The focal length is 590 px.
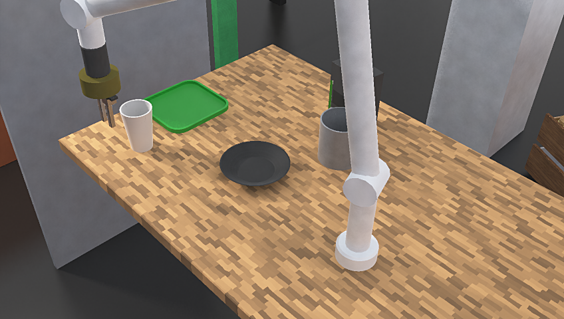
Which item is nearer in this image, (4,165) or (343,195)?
(343,195)

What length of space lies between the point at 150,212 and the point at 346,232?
38.6 centimetres

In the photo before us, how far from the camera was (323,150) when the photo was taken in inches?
48.64

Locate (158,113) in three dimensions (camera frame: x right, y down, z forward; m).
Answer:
(-0.291, -0.107, 1.388)

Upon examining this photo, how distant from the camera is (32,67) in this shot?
1.53 meters

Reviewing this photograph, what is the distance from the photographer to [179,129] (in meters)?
1.33

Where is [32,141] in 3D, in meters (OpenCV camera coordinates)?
(-0.691, -0.051, 1.636)

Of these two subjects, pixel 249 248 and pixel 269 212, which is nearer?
pixel 249 248

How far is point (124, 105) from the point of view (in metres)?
1.25

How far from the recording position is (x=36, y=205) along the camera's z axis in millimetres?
1751

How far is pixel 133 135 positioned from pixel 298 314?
538mm

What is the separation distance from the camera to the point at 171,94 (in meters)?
1.46

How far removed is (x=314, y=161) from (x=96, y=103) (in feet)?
2.58

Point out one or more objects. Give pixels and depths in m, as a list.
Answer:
- cup [138, 124]: 1.225 m
- plate [255, 163]: 1.254 m
- mug [334, 140]: 1.200 m
- tray [186, 106]: 1.416 m

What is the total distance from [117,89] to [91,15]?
16.0 cm

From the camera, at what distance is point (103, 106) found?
1162 millimetres

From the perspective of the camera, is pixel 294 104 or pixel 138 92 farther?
pixel 138 92

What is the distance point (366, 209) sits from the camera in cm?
95.8
